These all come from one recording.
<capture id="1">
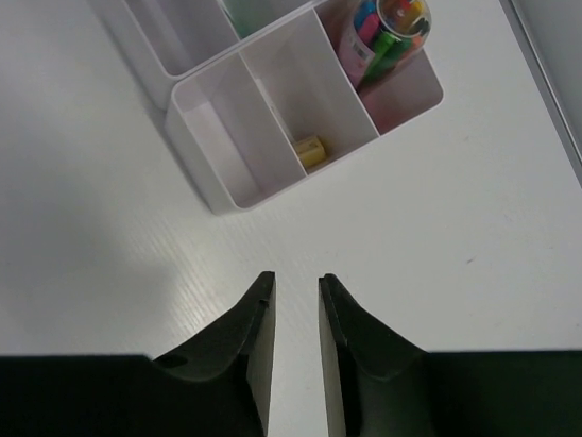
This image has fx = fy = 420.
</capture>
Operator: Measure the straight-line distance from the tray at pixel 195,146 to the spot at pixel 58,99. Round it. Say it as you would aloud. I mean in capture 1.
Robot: eleven centimetres
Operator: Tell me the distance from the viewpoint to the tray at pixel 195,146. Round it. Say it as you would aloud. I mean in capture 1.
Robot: twenty-eight centimetres
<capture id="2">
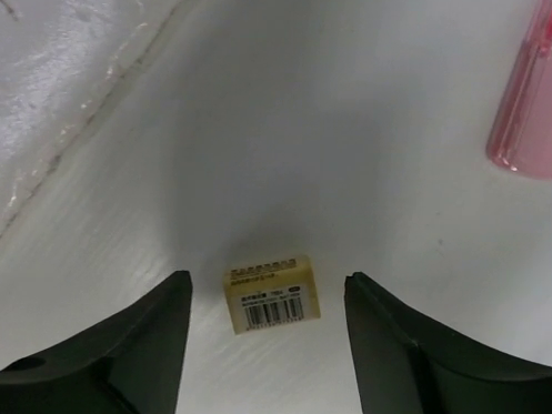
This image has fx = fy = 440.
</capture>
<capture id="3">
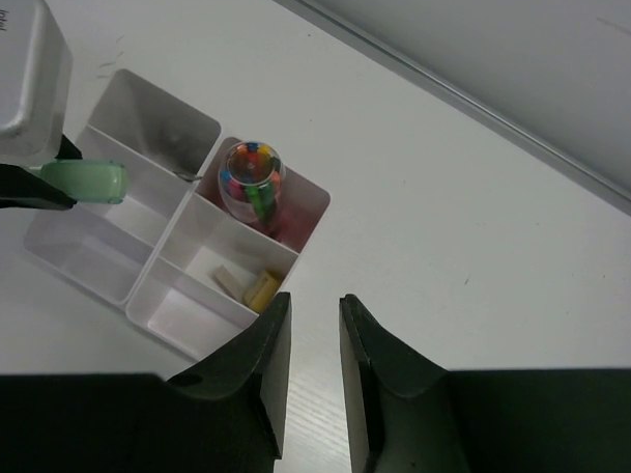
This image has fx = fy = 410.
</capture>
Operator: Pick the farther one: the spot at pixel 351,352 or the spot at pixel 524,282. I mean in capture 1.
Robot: the spot at pixel 524,282
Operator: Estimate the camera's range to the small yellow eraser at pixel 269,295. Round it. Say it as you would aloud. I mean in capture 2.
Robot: fifteen centimetres
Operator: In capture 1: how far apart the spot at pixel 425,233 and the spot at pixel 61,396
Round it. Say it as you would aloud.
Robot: forty-two centimetres
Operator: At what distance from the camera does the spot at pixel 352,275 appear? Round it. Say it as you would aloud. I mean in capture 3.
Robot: forty-three centimetres
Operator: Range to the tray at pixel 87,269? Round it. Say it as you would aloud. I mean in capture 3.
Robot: thirty-seven centimetres
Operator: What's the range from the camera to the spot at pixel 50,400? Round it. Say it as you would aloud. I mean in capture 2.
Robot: six centimetres
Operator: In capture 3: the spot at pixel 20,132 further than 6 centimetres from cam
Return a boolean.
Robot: true
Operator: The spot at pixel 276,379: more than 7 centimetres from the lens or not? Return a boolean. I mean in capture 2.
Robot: true
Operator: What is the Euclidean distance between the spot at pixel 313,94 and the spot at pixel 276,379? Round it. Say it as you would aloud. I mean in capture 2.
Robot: eleven centimetres
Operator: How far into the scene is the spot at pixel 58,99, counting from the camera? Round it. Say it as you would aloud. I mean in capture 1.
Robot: thirty-one centimetres
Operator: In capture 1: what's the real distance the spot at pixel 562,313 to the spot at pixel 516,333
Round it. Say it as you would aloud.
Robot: eight centimetres
